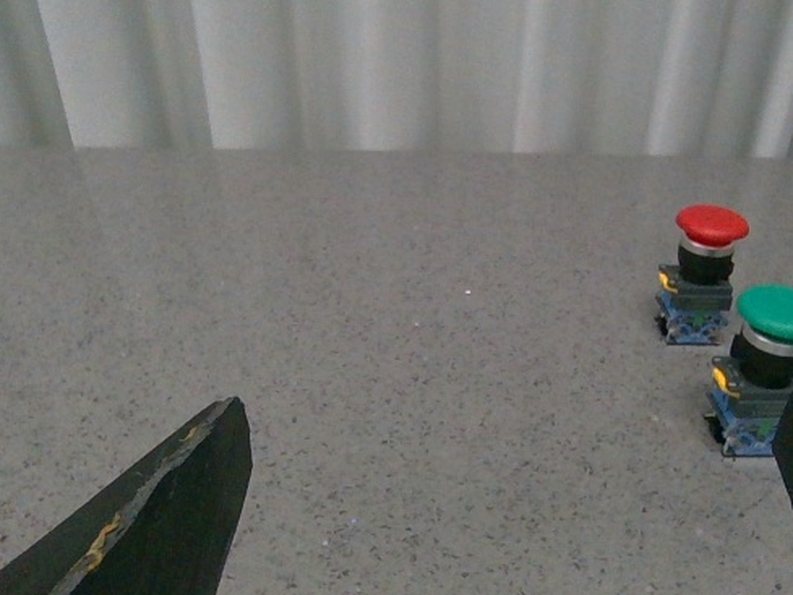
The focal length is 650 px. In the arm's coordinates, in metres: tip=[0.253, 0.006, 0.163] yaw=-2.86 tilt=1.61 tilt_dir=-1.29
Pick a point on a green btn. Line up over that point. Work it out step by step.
Green btn: at (772, 349)
Going straight down, the gripper lands: below the image
Error right in the image ≈ 0.133 m
Error up in the image ≈ 0.147 m
Image right, in the arm's axes = (cos(yaw), sin(yaw)) = (cos(-2.86), sin(-2.86)) = (-0.961, -0.278)
Image up, in the arm's axes = (-sin(yaw), cos(yaw)) = (0.278, -0.961)
Move = error right * image right + error up * image up = 0.133 * (-0.961, -0.278) + 0.147 * (0.278, -0.961) = (-0.087, -0.178) m
New position = tip + move = (0.253, 0.006) + (-0.087, -0.178) = (0.166, -0.172) m
Length of the move = sqrt((-0.087)^2 + (-0.178)^2) = 0.198 m
Lined up already (within 0.02 m)? 0.198 >= 0.02, so no
